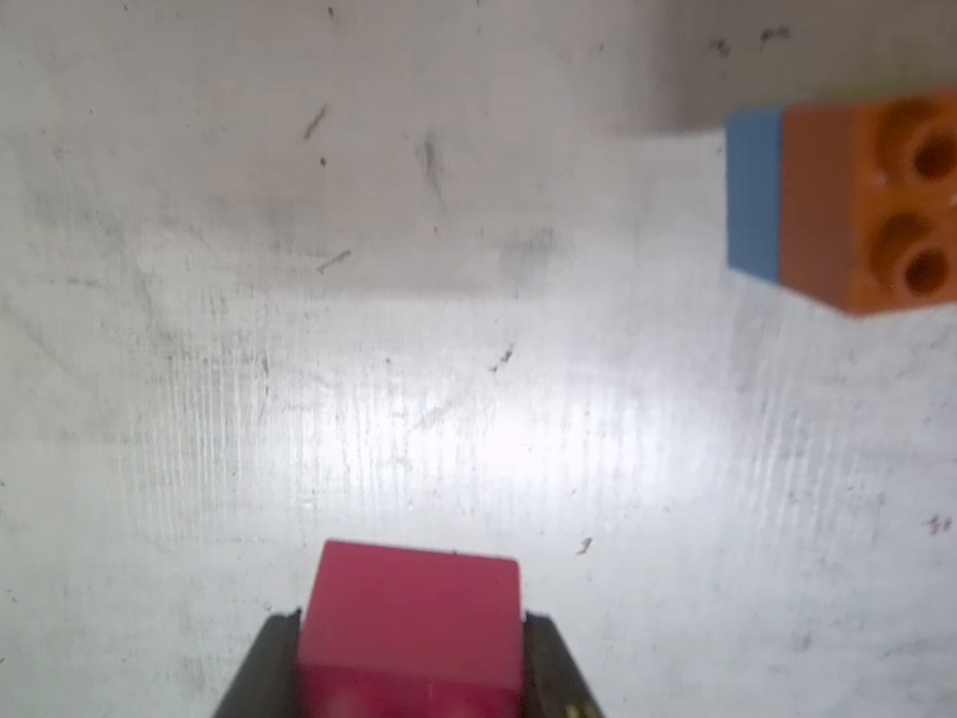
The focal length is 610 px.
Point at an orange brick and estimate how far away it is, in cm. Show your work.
Location: (916, 182)
Edge pixels: (919, 96), (944, 302)
Size in the image = √((944 − 919)² + (302 − 96)²) = 208 px
Physical size ≈ 3.4 cm
Depth = focal length × physical size / size in the image = 610 × 3.4 / 208 = 10.0 cm
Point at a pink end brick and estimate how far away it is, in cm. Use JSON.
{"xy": [408, 652], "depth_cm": 8.9}
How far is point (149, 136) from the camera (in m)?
0.174
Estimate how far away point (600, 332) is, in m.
0.182
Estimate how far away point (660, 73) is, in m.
0.164
